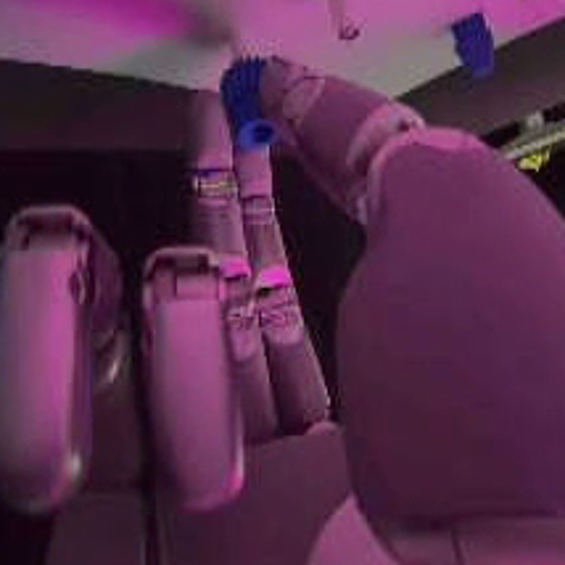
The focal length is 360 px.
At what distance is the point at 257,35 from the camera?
129mm

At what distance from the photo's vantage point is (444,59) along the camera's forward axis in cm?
19.3

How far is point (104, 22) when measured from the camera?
3.76 inches

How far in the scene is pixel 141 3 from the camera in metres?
0.094

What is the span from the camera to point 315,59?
0.160 m

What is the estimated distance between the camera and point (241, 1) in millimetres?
107

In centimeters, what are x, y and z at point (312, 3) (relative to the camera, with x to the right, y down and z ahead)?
(1.0, -8.5, 11.8)

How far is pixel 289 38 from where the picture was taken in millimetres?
137

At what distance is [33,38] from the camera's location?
8.8cm

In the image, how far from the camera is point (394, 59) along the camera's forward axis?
0.594 feet
